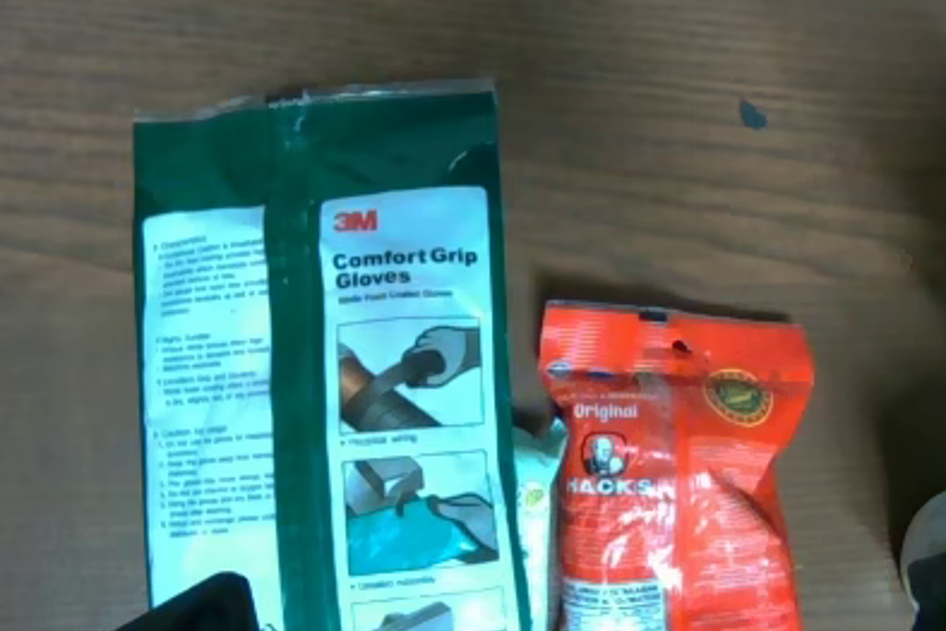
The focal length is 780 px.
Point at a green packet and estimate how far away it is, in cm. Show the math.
Location: (318, 197)
Endpoints: (144, 453), (510, 425)
Apparent span = sqrt((510 - 144)**2 + (453 - 425)**2) = 367 px
Actual span ~ 13.2 cm
Distance from the camera = focal length * actual span / apparent span = 780 * 13.2 / 367 = 28.1 cm
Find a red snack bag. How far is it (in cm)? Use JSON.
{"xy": [680, 387], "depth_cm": 30.2}
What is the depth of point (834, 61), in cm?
36.3
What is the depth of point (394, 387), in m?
0.270
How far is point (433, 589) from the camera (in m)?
0.264
